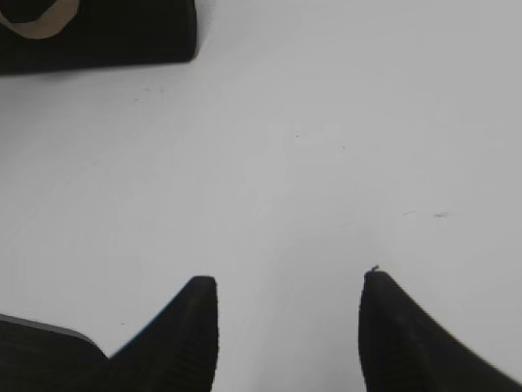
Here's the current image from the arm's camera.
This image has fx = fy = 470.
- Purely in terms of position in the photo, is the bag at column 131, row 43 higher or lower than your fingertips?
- The bag at column 131, row 43 is higher in the photo.
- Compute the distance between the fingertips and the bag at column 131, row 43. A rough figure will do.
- That's about 33 centimeters.
